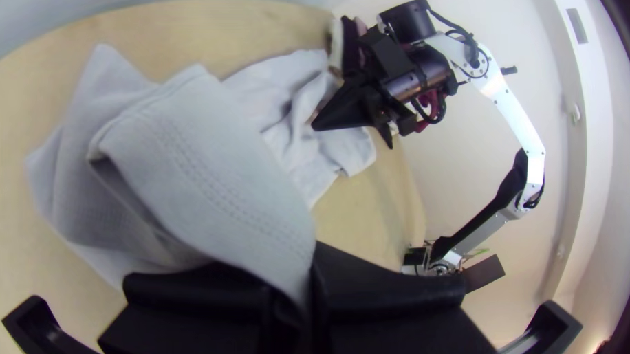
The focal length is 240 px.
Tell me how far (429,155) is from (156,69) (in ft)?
4.668

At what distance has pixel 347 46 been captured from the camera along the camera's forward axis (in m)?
0.438

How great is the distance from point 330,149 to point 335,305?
306 mm

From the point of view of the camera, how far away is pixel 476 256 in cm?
190.7

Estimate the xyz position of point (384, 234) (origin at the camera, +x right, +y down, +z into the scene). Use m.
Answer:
(0.149, 0.122, 0.483)

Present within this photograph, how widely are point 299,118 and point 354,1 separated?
808 millimetres

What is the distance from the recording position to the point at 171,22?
200 mm

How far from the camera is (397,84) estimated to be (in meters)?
0.255

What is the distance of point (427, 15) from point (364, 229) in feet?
1.203

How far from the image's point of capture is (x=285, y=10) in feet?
1.257

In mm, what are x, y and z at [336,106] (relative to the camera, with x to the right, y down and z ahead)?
(28, -87, 283)

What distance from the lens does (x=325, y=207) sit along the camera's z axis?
34.4 centimetres

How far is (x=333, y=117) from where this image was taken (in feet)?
0.936

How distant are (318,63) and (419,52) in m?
0.161

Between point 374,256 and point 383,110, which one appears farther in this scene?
point 374,256

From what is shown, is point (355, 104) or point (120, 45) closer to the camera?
point (120, 45)

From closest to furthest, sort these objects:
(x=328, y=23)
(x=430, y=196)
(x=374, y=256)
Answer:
(x=374, y=256), (x=328, y=23), (x=430, y=196)

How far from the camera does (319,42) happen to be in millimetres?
447

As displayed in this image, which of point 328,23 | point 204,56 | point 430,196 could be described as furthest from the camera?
point 430,196

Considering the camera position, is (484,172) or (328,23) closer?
(328,23)

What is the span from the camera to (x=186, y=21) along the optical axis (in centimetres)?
21.6

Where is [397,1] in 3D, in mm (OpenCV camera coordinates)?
(341, -681, 695)

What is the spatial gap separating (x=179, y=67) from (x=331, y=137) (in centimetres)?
22.3
